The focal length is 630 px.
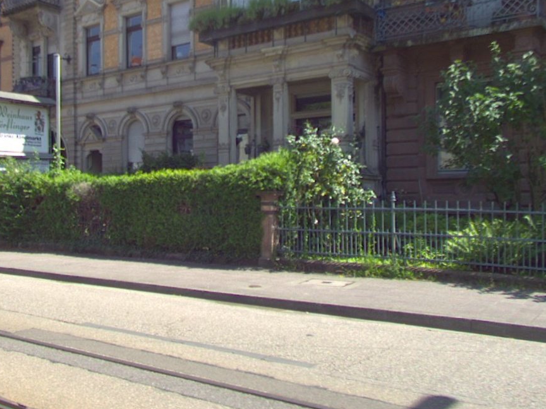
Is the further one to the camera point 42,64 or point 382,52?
point 42,64

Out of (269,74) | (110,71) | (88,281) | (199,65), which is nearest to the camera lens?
(88,281)

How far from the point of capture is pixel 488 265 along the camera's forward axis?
35.7 ft

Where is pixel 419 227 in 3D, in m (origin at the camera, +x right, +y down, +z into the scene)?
(2.62, 0.40, 12.35)

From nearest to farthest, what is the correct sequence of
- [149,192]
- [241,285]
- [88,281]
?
1. [241,285]
2. [88,281]
3. [149,192]

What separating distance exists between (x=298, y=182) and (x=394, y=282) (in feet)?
11.3

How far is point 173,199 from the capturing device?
1373 cm

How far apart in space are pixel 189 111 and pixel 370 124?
6513 millimetres

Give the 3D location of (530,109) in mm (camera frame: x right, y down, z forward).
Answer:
(4281, -1576, 11675)

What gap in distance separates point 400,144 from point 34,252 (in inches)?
387

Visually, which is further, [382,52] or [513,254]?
[382,52]

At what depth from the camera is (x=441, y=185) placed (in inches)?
677

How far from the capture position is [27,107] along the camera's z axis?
19.4m

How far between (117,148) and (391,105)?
10.2 metres

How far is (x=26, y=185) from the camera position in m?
16.2

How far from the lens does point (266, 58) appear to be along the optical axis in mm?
17171

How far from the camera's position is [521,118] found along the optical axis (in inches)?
518

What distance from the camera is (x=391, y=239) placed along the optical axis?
13086mm

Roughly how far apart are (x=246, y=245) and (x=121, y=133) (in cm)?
1154

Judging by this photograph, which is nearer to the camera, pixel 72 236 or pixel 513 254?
pixel 513 254

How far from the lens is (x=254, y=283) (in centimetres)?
1038

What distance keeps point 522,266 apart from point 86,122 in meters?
17.4

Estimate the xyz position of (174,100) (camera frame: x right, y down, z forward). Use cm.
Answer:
(-334, -344, 2116)
